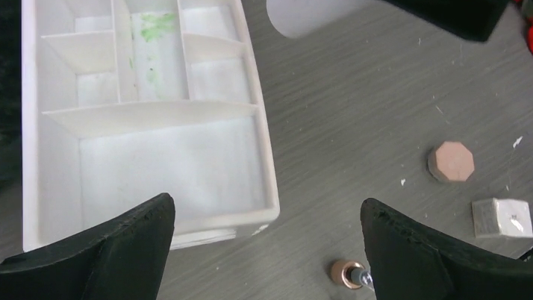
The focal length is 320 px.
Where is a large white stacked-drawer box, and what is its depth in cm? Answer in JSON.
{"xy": [144, 117], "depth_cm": 26.1}
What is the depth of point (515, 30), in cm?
62.5
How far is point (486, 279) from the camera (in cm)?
6.2
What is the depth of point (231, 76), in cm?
30.5
